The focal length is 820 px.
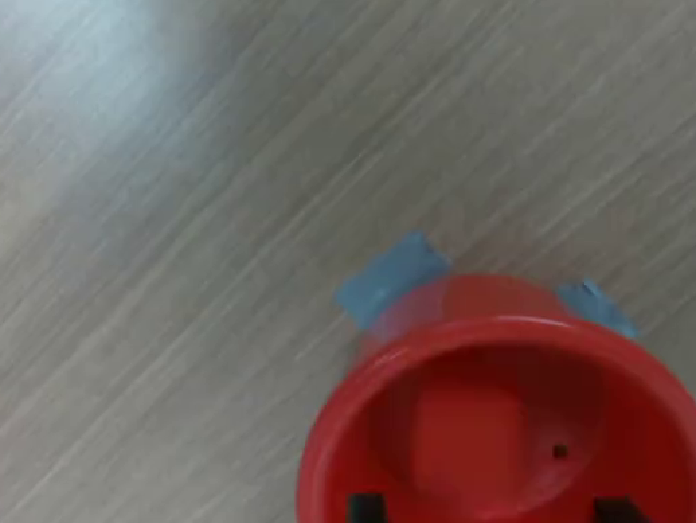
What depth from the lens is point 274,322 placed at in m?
0.26

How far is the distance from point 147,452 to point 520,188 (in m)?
0.15

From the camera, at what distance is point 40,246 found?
25.7cm

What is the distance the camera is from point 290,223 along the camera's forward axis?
251 millimetres

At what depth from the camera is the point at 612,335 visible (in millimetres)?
175

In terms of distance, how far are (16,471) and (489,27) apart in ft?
0.68

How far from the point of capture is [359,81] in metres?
0.24

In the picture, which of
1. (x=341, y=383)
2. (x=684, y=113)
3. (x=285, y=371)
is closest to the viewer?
(x=341, y=383)

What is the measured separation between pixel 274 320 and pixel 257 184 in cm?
4.3

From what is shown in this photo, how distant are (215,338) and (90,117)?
0.08m

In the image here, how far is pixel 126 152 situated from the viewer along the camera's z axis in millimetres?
249

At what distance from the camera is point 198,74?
242 mm

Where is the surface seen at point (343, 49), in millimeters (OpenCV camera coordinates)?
(-1, -62, 239)

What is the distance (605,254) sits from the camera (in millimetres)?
248

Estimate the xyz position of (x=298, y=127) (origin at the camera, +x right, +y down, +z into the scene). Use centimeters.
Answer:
(-1.5, -4.0, 24.4)

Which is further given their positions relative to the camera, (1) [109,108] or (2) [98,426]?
(2) [98,426]

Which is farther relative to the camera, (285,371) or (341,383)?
(285,371)

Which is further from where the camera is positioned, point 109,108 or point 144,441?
point 144,441

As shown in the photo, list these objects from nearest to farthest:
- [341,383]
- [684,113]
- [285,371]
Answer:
[341,383] → [684,113] → [285,371]

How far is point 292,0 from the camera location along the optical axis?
0.24 metres

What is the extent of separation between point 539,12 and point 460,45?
0.02m

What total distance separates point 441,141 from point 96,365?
0.13m

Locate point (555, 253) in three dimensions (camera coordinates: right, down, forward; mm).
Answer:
(62, -2, 249)
